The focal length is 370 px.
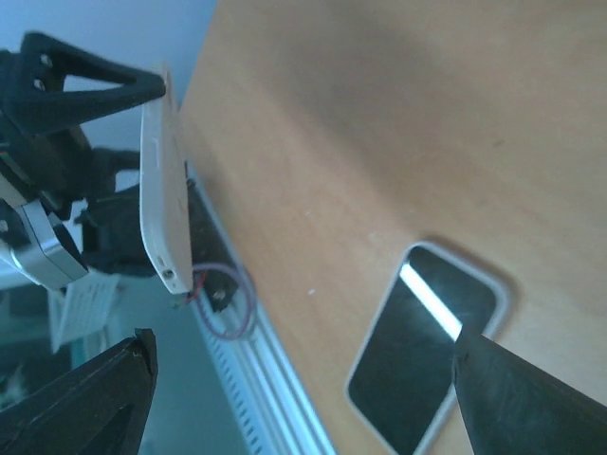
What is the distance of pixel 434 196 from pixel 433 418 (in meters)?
0.151

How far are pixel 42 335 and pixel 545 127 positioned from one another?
3595 millimetres

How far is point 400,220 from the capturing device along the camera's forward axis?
0.937ft

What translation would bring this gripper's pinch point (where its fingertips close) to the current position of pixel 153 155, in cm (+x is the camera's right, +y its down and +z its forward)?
(-8.0, -7.1, 10.4)

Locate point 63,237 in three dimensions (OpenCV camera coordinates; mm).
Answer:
(-135, 7, 210)

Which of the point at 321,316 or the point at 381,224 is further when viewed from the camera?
the point at 321,316

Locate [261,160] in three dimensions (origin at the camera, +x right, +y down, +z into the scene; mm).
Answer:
(-46, -74, 433)

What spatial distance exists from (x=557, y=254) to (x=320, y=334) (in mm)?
208

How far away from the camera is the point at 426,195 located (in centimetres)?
27.0

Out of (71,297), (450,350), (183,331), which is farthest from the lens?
(71,297)

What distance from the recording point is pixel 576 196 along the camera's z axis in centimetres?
20.0

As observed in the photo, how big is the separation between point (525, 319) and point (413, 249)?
0.080 metres

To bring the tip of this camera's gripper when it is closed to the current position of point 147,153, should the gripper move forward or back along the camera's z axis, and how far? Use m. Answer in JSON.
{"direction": "forward", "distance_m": 0.105}

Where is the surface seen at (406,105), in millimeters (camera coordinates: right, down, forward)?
(81, -92, 286)

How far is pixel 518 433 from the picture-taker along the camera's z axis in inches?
2.66

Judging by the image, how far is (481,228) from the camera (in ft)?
0.782

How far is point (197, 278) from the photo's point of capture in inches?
19.74

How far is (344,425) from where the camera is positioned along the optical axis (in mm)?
320

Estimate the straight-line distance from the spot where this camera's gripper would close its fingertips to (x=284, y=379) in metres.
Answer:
0.316

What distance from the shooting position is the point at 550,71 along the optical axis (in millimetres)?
212

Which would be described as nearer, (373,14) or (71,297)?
(373,14)

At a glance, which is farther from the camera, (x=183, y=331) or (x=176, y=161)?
(x=183, y=331)

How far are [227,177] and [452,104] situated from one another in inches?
12.26

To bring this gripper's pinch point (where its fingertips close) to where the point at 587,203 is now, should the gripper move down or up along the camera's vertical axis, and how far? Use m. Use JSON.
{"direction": "up", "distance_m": 0.045}

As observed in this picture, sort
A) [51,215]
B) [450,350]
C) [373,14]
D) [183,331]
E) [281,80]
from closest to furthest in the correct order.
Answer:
[51,215] → [450,350] → [373,14] → [281,80] → [183,331]

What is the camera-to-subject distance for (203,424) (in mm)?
515

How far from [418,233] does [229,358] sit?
306mm
